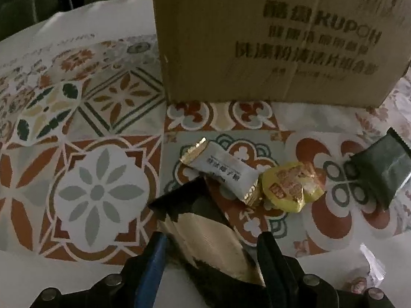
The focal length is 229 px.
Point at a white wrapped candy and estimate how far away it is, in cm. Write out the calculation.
Position in the image: (225, 170)
Endpoints: (191, 147), (255, 189)
Size in the image = √((255 − 191)² + (189 − 147)²) = 77 px
Real size ≈ 5.1 cm
Distance = focal length × real size ÷ size in the image = 229 × 5.1 ÷ 77 = 15.2 cm
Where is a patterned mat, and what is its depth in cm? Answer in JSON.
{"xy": [96, 186], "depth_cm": 14.4}
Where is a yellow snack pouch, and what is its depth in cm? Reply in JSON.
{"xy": [291, 186], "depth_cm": 12.8}
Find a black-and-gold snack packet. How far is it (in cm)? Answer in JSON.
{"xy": [210, 254], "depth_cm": 11.5}
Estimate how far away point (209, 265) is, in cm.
11.2
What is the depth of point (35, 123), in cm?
17.5
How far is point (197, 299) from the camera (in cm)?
11.2
